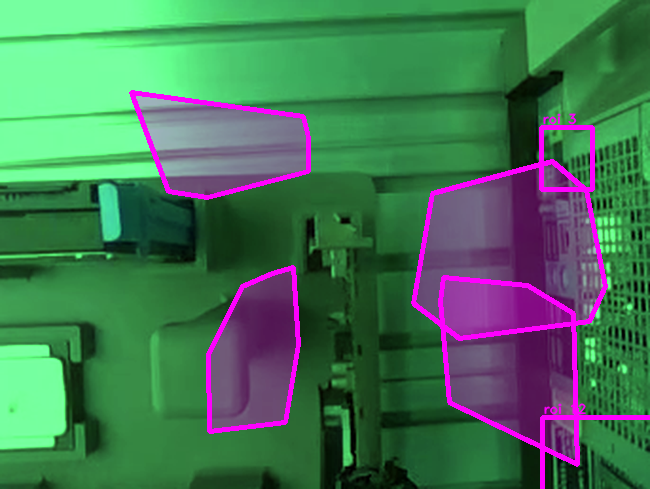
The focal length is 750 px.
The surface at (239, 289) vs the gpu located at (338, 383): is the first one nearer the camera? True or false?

false

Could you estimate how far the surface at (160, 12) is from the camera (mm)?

378

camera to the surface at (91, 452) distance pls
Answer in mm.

363

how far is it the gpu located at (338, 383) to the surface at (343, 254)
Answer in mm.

55

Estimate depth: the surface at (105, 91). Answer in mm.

378

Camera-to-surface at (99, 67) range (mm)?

378

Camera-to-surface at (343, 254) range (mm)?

292

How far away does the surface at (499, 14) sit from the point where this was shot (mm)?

377

